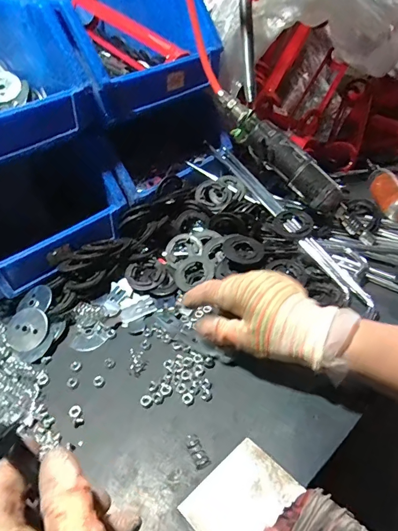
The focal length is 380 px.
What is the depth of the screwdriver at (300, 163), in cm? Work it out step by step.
Opposite edges: (216, 99), (374, 239)
Physical size parallel to the image plane: about 26.5 cm
Size in pixels = sqrt((374 - 216)^2 + (239 - 99)^2) = 211 px
Depth = focal length * physical size / size in pixels = 380 * 26.5 / 211 = 47.7 cm
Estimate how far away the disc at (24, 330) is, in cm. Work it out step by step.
Opposite edges: (27, 308), (26, 352)
Physical size parallel to the image plane: about 4.8 cm
Size in pixels = sqrt((27 - 26)^2 + (352 - 308)^2) = 44 px
Depth = focal length * physical size / size in pixels = 380 * 4.8 / 44 = 41.5 cm
